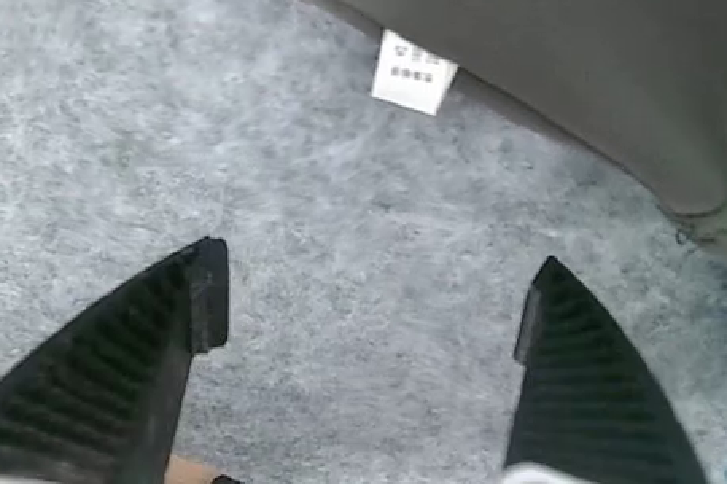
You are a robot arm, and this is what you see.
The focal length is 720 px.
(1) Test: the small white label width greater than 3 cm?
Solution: No.
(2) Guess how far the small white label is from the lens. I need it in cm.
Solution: 15.2 cm.
